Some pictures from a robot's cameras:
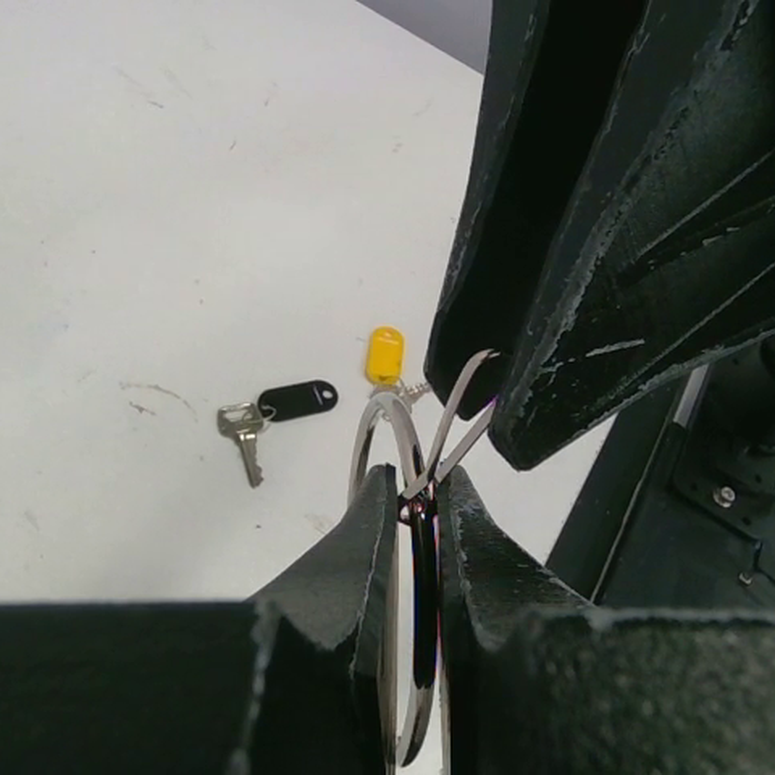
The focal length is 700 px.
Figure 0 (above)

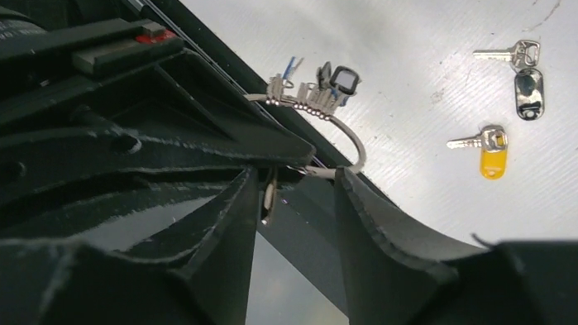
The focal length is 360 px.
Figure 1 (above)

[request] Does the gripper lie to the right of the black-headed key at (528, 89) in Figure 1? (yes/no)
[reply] no
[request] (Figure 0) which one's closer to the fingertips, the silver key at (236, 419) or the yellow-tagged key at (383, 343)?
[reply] silver key
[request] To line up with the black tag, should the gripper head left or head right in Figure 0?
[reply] left
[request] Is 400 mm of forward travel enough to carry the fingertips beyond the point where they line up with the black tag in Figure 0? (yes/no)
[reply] yes
